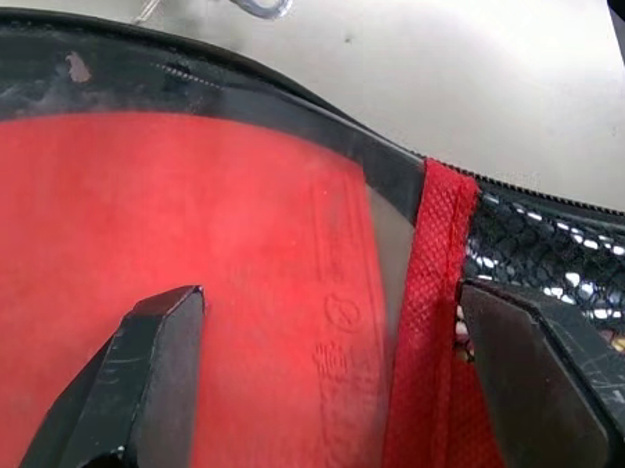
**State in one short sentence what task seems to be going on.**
The gripper seems to be reaching for or handling a zippered pouch.

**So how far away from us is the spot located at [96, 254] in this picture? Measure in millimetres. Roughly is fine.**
Looks like 110 mm.

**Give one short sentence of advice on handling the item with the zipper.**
Grip it gently by a fabric edge so the clear plastic and mesh don't get torn.

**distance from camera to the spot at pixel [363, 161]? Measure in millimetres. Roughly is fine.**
Somewhere near 130 mm.

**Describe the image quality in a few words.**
Slightly soft, with bright glare

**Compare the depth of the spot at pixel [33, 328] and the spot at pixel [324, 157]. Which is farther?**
Probably the spot at pixel [324, 157].

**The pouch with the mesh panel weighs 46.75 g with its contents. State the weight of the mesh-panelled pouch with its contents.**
46.75 g

